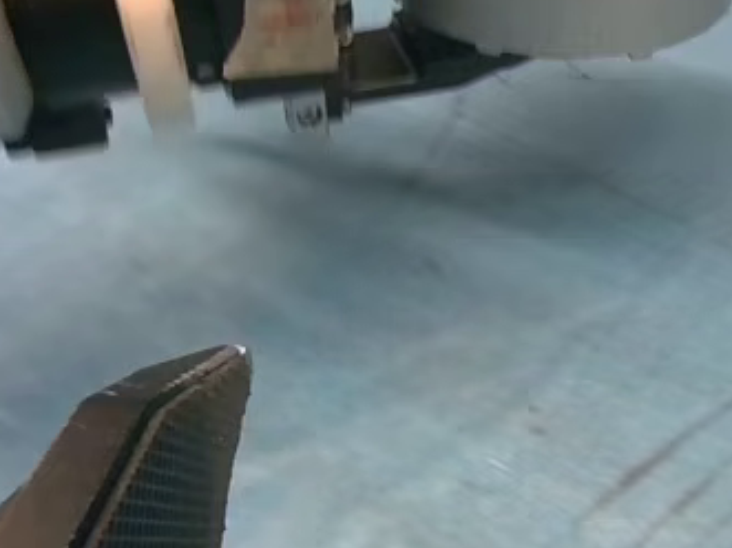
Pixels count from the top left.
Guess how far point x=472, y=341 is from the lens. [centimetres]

20.5 cm

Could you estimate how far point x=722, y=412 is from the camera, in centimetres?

17.6 cm

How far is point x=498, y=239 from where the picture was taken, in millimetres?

233 mm

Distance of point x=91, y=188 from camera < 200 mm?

No

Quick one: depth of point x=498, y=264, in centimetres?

22.6 cm

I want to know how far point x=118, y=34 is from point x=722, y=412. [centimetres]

14.6 cm

